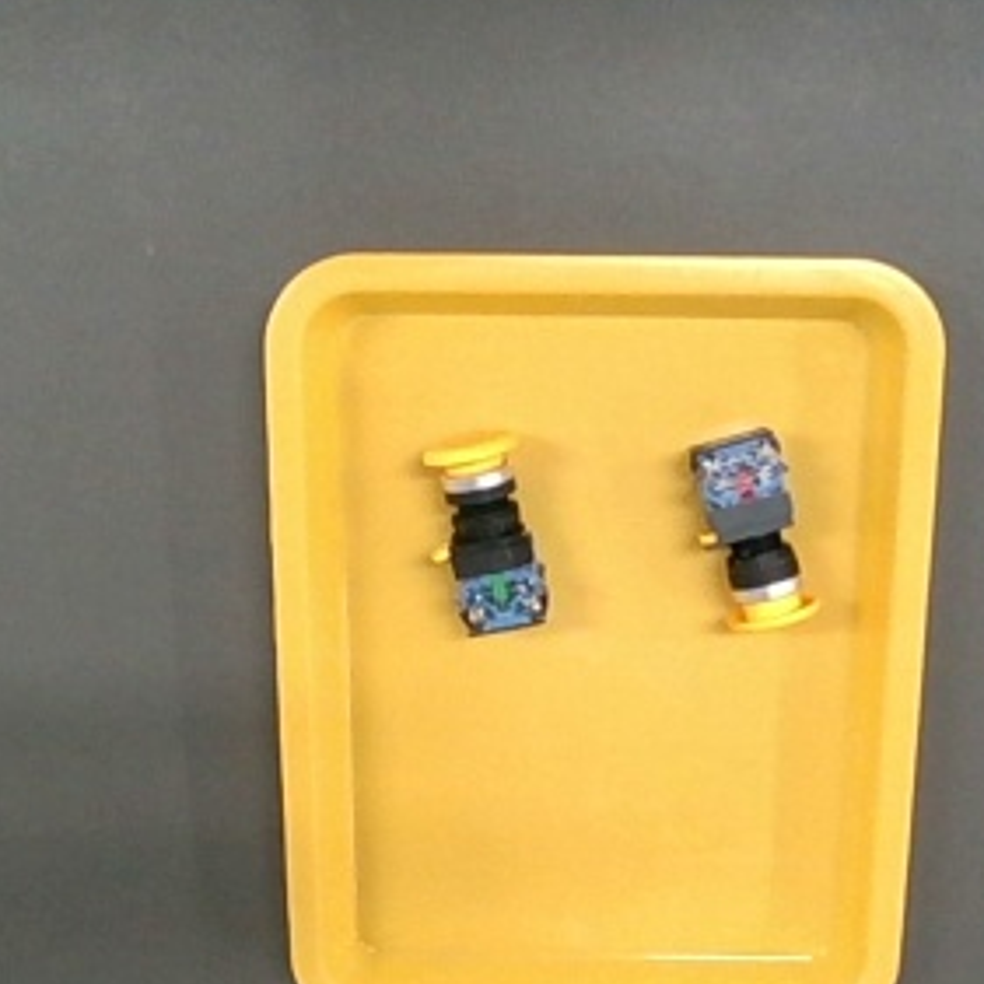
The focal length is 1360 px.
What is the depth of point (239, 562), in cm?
58.0
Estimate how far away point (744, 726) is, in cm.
59.2
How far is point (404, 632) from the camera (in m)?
0.585
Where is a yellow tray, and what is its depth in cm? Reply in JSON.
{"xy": [621, 814], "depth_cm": 60.3}
